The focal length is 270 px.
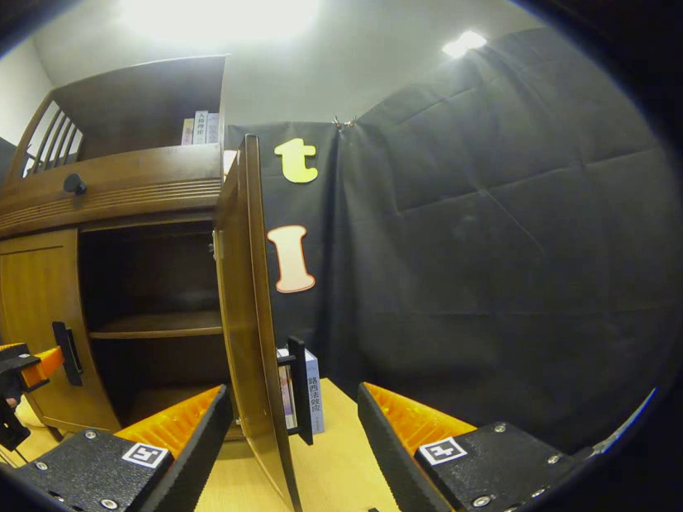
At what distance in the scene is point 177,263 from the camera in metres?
0.65

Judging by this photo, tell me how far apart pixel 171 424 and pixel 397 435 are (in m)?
0.10

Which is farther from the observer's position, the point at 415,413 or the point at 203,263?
the point at 203,263

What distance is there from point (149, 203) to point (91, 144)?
0.61 metres

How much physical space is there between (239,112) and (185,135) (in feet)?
2.36

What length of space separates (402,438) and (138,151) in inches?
21.84

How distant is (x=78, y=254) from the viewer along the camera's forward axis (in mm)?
288

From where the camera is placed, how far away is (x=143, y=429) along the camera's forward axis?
0.06 metres

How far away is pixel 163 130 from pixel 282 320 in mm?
885

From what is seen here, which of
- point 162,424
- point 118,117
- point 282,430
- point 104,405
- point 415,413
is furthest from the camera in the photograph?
point 118,117

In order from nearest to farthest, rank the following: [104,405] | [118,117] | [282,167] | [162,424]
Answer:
[162,424] < [104,405] < [118,117] < [282,167]

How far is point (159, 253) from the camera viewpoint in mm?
620

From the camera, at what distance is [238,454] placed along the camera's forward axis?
0.40 metres

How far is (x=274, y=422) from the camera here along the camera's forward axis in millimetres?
152

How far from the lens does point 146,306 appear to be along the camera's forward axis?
589mm

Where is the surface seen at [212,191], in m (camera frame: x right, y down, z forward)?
(-0.210, -0.127, 0.395)

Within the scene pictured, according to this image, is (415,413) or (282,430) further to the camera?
(282,430)

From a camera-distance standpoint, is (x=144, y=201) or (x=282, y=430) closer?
(x=282, y=430)

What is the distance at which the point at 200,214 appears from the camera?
1.294 ft

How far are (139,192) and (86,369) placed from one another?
387 millimetres

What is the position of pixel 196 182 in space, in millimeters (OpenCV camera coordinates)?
(-238, -145, 384)

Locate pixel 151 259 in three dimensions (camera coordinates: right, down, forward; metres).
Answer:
(-0.527, 0.005, 0.607)

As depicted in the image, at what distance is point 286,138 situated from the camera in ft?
3.97
